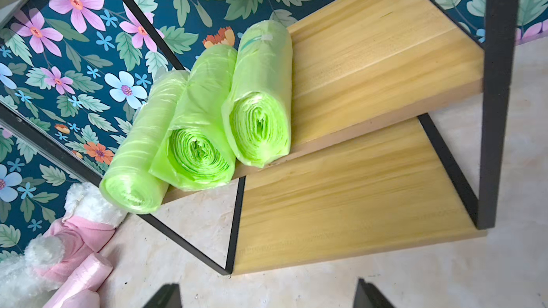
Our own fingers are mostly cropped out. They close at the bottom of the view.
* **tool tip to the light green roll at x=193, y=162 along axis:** 0.109 metres
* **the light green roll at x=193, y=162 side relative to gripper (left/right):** left
